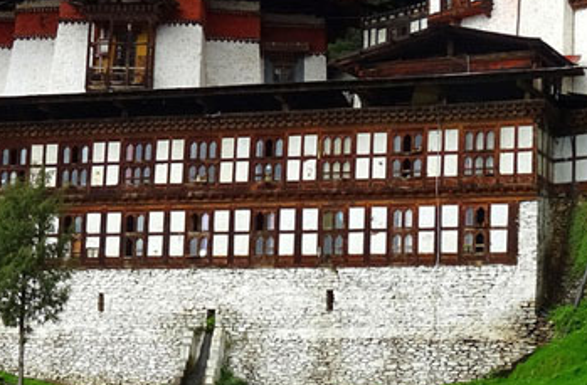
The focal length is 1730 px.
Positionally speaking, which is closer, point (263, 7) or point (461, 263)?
point (461, 263)

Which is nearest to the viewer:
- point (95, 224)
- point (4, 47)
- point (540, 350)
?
point (540, 350)

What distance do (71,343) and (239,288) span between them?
247 inches

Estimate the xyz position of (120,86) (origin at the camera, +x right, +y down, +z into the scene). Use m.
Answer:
(-7.11, -4.35, 70.84)

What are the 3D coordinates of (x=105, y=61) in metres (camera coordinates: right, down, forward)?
(-7.81, -5.44, 71.55)

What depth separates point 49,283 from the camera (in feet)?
161

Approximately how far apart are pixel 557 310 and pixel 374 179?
27.8ft

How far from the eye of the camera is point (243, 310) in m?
59.0

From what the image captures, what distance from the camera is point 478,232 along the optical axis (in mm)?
56976

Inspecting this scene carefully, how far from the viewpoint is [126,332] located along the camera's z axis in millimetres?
60066

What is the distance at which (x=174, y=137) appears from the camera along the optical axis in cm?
6264

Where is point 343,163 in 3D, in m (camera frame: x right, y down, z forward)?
(1.74, -0.99, 59.80)

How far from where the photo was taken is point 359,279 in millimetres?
57774

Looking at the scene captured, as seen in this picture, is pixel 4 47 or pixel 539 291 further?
pixel 4 47

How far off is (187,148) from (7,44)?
54.4 feet

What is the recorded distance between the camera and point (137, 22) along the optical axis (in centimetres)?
7158

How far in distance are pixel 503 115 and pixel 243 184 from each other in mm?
9712

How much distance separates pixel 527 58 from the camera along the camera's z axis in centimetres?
6071

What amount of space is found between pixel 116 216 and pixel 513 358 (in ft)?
52.8

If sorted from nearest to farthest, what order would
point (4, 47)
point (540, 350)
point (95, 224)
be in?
point (540, 350) < point (95, 224) < point (4, 47)

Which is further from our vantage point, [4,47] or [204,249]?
[4,47]

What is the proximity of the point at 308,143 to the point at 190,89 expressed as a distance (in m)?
4.72

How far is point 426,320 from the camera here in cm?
5616
